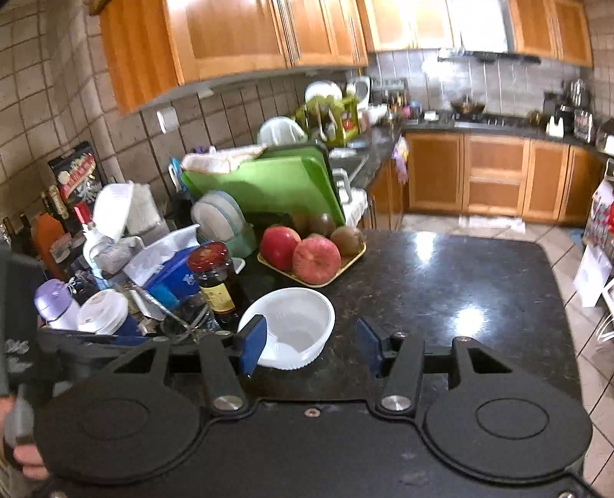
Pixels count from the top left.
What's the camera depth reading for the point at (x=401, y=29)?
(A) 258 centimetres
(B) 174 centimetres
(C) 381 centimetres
B
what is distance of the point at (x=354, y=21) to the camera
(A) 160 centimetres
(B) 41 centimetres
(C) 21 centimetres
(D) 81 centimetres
A
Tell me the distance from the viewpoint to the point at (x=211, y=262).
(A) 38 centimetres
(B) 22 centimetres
A
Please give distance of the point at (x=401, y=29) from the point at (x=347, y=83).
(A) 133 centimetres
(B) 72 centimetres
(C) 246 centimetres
B
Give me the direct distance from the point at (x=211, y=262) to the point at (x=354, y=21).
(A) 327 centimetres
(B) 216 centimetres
B
